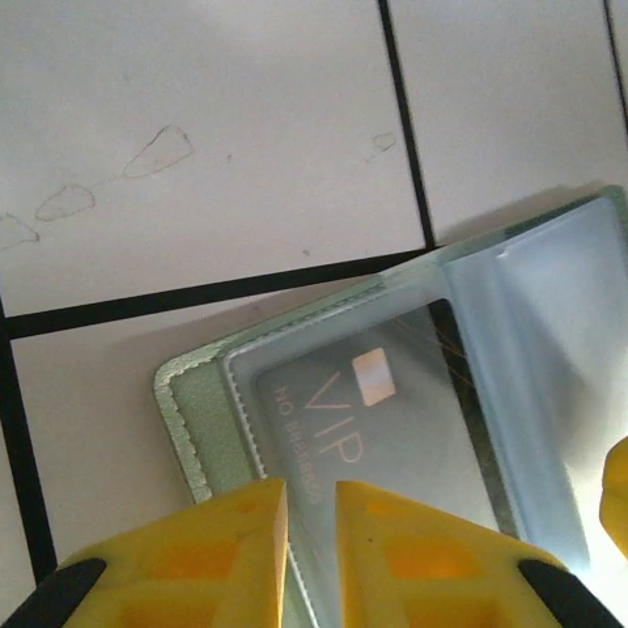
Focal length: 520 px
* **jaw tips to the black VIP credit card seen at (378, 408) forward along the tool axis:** 23 mm.
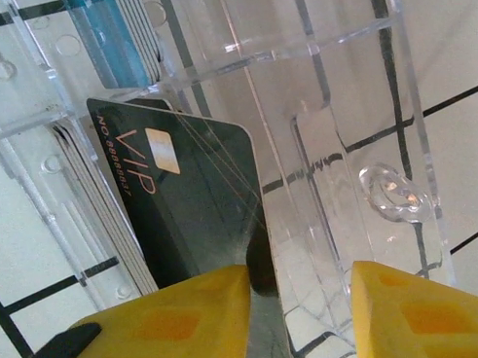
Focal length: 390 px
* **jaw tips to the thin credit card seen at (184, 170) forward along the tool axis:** 13 mm.
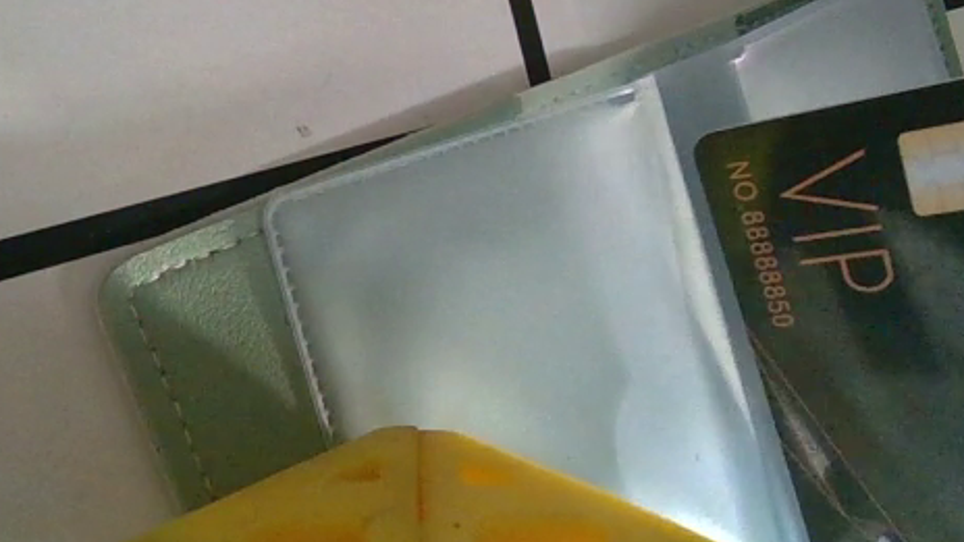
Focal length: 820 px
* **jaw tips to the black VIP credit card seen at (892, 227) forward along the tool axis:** 15 mm.
